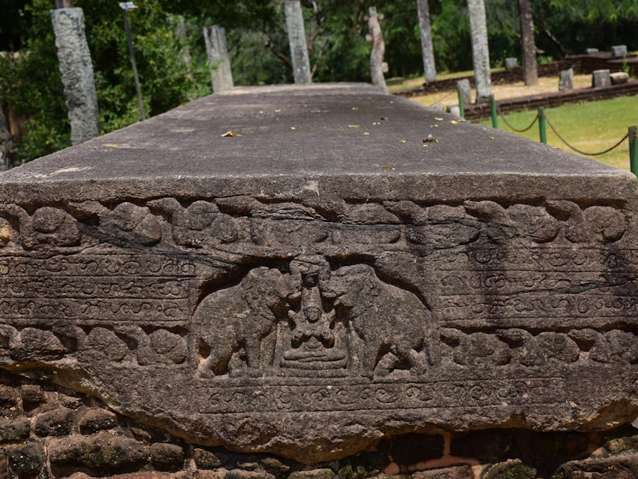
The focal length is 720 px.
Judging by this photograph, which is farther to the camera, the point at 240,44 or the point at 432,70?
the point at 240,44

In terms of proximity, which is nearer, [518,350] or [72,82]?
[518,350]

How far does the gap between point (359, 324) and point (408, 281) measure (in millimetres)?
208

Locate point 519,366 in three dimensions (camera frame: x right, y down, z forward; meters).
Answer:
(0.63, 0.40, 2.29)

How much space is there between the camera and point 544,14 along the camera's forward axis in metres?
25.5

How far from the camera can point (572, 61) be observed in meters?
18.7

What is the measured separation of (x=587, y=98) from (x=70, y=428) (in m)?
12.3

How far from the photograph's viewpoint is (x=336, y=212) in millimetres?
2212

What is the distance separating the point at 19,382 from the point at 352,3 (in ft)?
71.1

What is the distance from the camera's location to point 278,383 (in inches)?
90.8

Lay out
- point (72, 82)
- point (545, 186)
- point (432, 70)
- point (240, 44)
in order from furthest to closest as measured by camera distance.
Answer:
point (240, 44) > point (432, 70) > point (72, 82) > point (545, 186)

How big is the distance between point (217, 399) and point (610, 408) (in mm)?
1240

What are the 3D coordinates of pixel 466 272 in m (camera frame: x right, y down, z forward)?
(0.45, 0.10, 2.23)

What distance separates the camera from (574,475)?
2.33 m

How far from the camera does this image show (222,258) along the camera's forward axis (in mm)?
2249

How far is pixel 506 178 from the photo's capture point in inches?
85.7

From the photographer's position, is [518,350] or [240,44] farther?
[240,44]

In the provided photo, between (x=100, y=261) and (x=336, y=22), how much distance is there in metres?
23.0

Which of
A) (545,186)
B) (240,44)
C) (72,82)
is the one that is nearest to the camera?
(545,186)

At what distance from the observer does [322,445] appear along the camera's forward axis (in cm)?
231

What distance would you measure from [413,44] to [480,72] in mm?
13315

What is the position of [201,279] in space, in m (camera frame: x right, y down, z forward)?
(-0.37, 0.13, 2.26)

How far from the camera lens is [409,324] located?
2.28m
